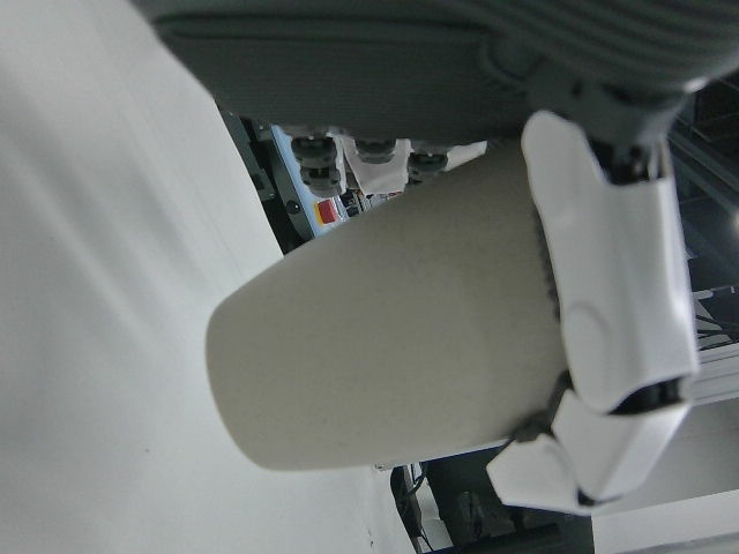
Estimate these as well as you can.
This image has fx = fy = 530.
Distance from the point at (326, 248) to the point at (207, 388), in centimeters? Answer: ~22.1 cm
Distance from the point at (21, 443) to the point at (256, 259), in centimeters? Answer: ~28.1 cm
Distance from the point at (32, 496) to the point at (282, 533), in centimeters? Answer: ~22.1 cm
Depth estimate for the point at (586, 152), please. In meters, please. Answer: ~0.073 m
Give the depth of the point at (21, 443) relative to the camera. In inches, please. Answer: ~7.0 in
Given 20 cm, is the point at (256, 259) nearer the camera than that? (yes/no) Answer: no
